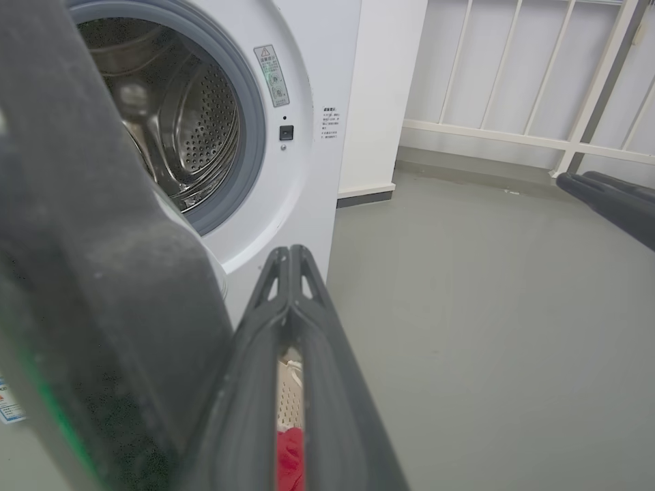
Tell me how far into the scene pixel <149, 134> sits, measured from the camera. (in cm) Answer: 73.5 centimeters.
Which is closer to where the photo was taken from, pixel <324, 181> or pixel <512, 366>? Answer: Pixel <324, 181>.
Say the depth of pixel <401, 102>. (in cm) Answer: 126.7 centimeters.
